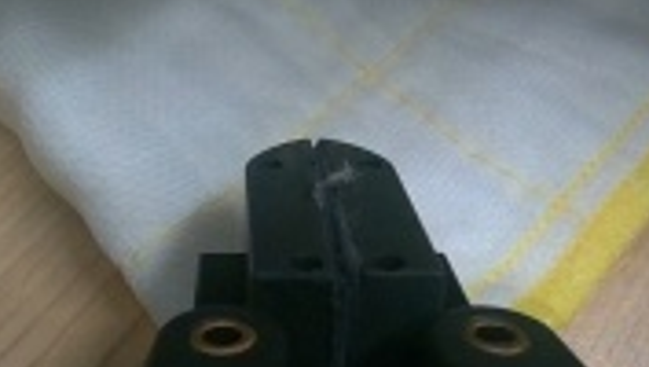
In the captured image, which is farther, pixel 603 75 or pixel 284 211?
pixel 603 75

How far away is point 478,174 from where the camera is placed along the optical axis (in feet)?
0.431

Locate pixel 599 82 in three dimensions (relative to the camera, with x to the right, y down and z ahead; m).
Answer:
(0.049, -0.018, 0.150)

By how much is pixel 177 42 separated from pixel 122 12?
0.039ft

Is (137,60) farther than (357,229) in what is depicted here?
Yes

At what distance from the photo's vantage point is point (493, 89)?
144 millimetres

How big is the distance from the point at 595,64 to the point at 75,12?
9.4 cm

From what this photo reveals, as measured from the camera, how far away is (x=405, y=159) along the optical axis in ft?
0.401

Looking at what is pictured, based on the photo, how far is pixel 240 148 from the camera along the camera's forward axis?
0.372 ft

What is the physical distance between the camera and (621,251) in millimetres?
134

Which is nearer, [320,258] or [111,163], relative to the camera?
[320,258]

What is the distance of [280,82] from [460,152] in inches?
1.24

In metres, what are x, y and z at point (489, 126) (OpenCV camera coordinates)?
(0.028, -0.010, 0.139)

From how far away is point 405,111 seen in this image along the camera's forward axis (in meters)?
0.135

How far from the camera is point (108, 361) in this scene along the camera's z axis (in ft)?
0.346

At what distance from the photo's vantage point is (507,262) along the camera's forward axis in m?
0.120

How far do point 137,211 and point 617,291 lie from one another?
3.03 inches
